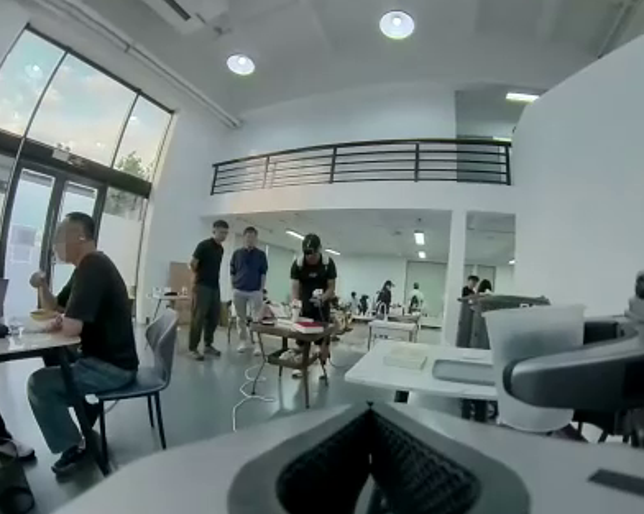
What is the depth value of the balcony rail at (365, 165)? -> Roughly 430.2 cm from the viewpoint.
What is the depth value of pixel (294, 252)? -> Roughly 782.0 cm from the viewpoint.
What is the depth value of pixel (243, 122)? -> Roughly 585.3 cm from the viewpoint.
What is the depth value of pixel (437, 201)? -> Roughly 352.3 cm from the viewpoint.
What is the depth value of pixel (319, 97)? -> Roughly 501.2 cm from the viewpoint.
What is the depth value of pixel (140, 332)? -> Roughly 370.3 cm from the viewpoint.
